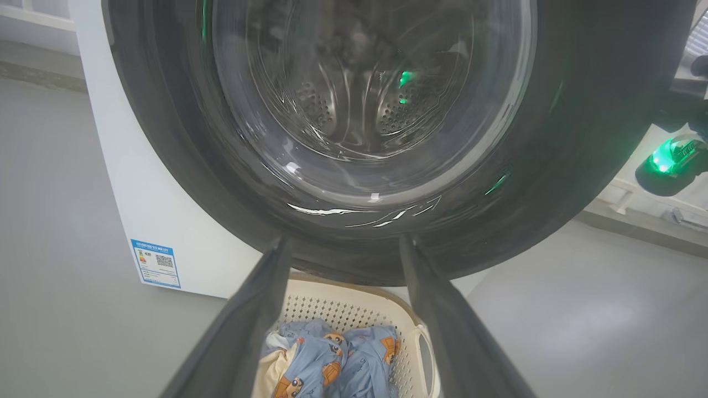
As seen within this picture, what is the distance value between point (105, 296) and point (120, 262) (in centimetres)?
8.2

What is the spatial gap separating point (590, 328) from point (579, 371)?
0.648 feet

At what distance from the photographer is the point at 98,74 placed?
28.8 centimetres

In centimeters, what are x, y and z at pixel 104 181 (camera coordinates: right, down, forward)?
(-68.3, -9.2, 71.9)

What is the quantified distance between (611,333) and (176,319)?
1141 millimetres

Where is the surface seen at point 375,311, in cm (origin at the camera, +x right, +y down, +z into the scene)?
(3.9, 18.0, 50.1)

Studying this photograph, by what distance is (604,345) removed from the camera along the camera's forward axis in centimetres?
73.2

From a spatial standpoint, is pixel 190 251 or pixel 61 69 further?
pixel 61 69

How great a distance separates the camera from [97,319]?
45.2 centimetres

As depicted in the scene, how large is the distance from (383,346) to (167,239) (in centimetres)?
39.0

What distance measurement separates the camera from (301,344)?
1.350 feet

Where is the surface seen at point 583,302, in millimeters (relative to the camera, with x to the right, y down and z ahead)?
(750, 289, 862)

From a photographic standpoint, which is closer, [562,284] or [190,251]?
[190,251]

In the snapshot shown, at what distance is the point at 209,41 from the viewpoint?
270 millimetres

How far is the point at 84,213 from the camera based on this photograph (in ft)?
2.027

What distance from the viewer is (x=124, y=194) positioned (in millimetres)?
381

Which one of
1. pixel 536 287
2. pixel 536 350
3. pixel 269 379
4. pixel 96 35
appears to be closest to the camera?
pixel 96 35

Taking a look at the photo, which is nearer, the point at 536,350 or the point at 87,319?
the point at 87,319

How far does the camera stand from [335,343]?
436 mm

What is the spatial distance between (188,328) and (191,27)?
47.3 centimetres

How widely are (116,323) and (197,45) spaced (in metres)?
0.482

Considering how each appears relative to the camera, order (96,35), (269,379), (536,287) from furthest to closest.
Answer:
(536,287) > (269,379) > (96,35)

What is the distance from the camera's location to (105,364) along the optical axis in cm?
40.6
